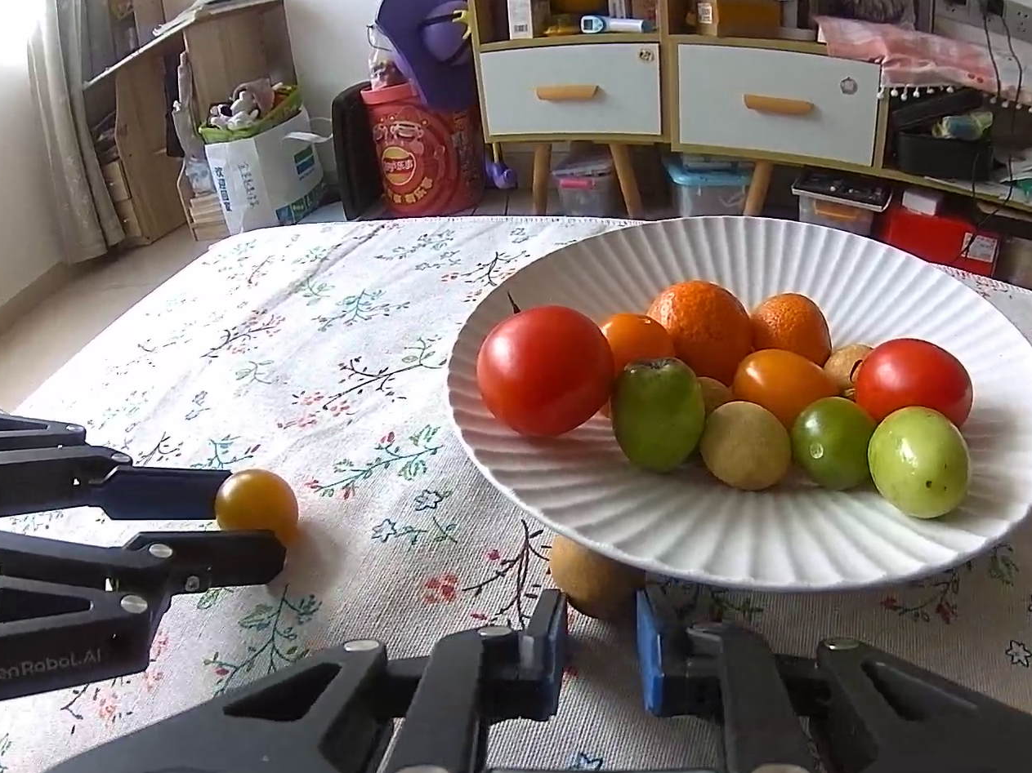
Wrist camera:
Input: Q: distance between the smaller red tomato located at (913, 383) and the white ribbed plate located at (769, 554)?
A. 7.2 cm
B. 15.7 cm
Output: A. 7.2 cm
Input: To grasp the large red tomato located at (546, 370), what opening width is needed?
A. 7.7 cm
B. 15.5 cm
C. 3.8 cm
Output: C. 3.8 cm
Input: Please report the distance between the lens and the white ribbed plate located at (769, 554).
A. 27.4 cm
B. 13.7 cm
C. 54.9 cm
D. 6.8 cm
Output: B. 13.7 cm
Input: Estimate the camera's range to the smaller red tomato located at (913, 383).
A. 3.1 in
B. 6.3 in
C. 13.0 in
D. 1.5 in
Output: B. 6.3 in
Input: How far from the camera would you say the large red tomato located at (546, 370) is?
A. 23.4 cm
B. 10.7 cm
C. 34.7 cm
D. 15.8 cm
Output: D. 15.8 cm
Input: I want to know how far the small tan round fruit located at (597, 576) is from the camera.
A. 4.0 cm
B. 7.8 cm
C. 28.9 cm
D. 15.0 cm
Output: D. 15.0 cm
